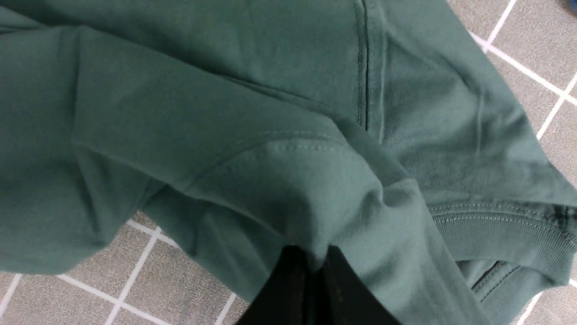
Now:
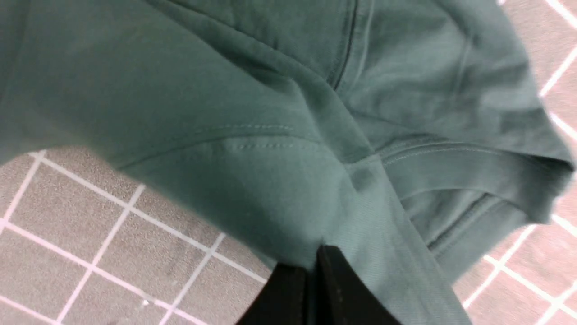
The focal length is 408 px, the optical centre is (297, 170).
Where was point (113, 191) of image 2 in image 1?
[101, 287]
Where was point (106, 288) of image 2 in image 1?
out of view
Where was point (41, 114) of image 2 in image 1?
[23, 220]
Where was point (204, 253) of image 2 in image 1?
out of view
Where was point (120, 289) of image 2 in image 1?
out of view
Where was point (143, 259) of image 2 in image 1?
out of view
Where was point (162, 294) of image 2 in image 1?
out of view
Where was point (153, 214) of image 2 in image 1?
[143, 308]
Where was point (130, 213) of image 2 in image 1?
[120, 309]
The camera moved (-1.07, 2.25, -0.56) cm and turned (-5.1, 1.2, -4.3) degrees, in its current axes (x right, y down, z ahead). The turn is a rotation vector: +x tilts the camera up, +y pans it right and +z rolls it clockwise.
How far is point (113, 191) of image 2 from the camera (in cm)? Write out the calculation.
Same point in image 1: (101, 287)
Lens distortion: small
Without the rotation = (101, 287) rotated by (5.1, -1.2, 4.3) degrees = (88, 235)
Disparity in y = 235 - 191 = 44 px
Pixels from centre = 235 - 170 = 65 px
Depth = (focal length * move down - pixels from centre * move ahead) / disparity = (408 * 2.25 - 65 * (-0.56)) / 44 = (918 - (-36.4)) / 44 = 954.4 / 44 = 21.7 cm
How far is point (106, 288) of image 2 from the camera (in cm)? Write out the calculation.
Same point in image 1: out of view, so can't triangulate
Depth by eye ≈ 23.1 cm
